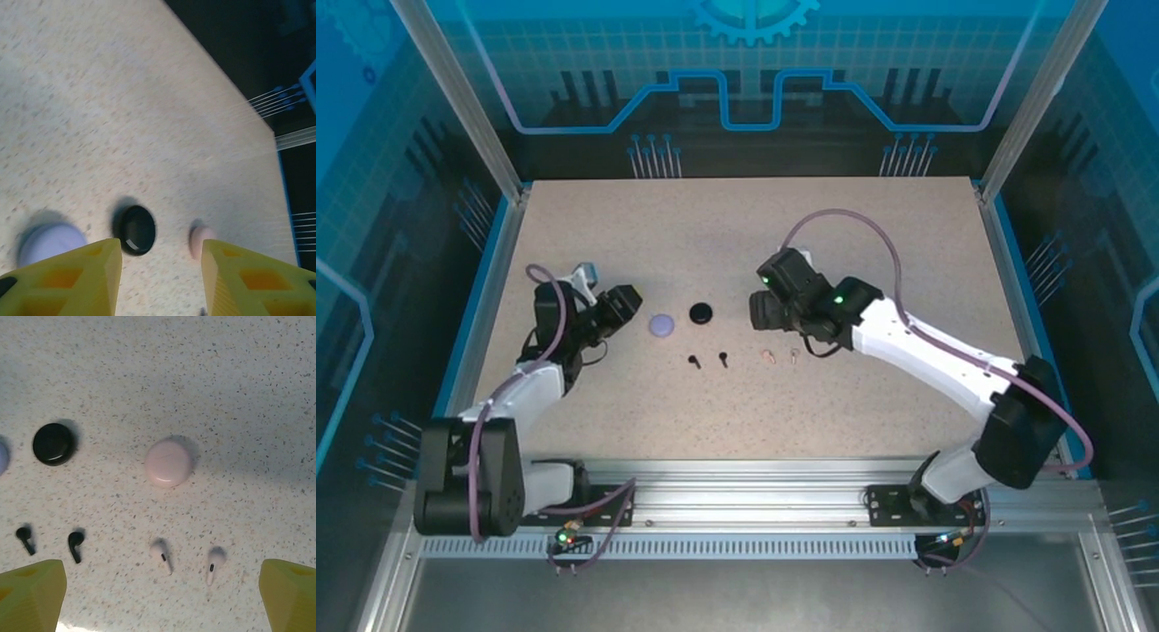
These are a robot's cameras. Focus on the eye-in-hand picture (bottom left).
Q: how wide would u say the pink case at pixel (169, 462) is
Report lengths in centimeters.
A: 4.8
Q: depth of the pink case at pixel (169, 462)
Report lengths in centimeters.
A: 25.9
